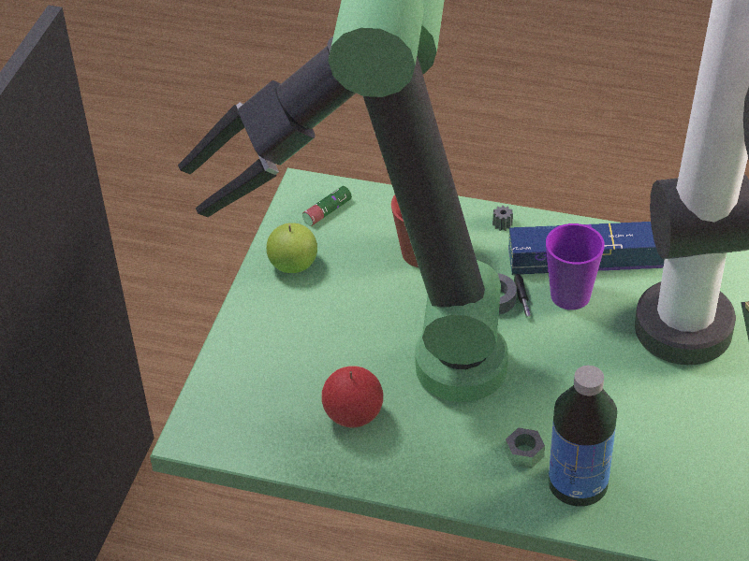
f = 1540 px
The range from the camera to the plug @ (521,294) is 188 cm.
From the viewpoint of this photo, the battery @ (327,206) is 199 cm away.
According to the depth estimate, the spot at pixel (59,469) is 225 cm from the camera.
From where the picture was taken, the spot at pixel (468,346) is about 171 cm away.
